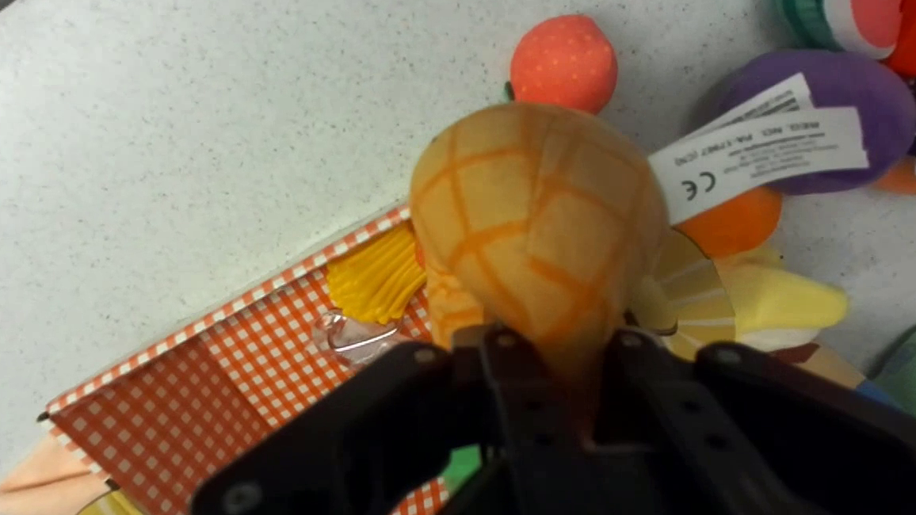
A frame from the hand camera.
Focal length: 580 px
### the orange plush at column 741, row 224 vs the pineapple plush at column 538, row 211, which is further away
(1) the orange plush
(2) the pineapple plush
(1)

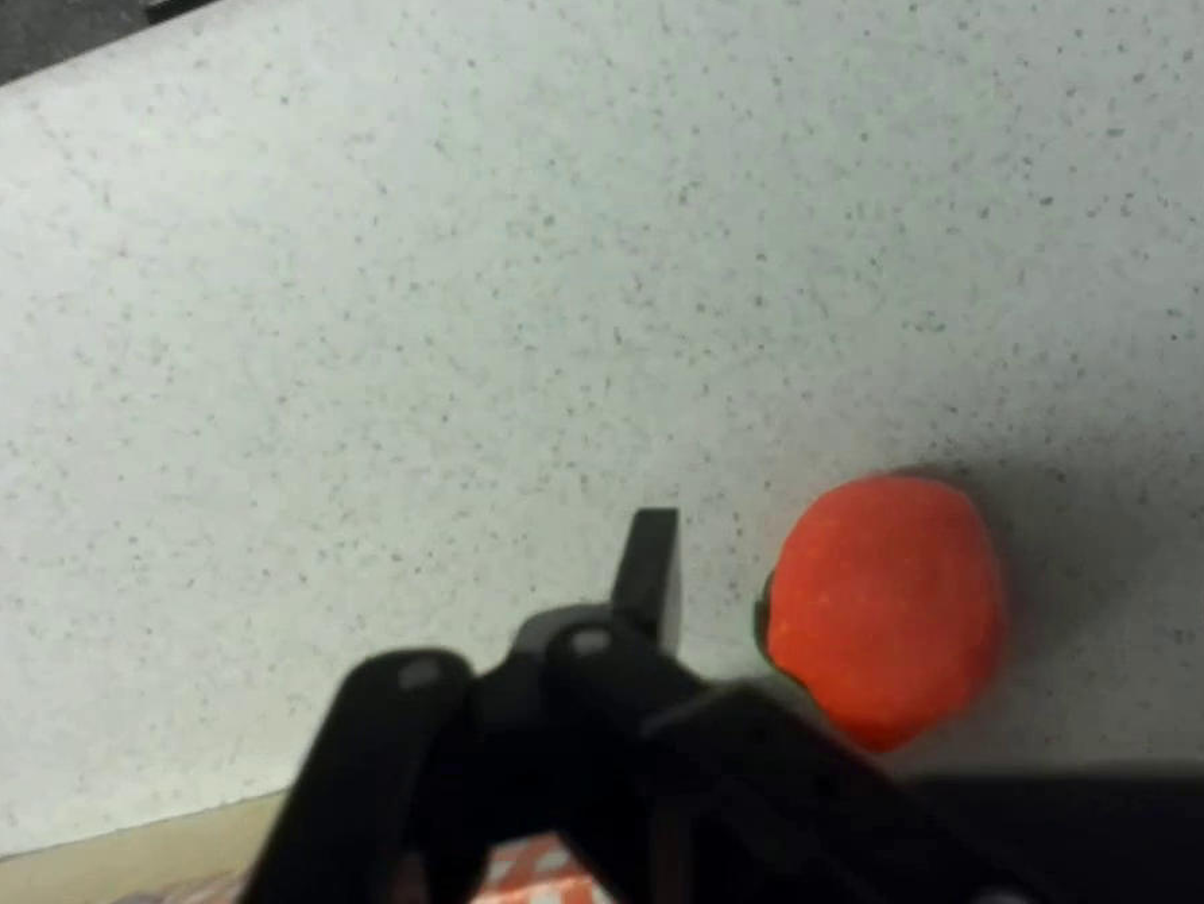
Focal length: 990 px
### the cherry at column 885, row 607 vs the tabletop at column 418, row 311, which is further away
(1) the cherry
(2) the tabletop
(2)

